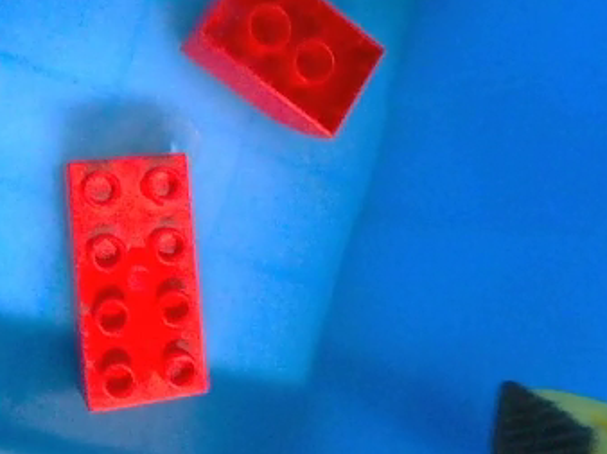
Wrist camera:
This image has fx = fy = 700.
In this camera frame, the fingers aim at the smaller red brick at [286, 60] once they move up.
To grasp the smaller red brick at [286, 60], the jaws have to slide right.
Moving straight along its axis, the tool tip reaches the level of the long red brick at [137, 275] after 8.2 centimetres.
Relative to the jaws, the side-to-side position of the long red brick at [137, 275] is 2.4 centimetres left.
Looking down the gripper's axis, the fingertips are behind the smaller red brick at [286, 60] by 11.9 centimetres.
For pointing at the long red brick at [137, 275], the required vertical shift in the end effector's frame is down.
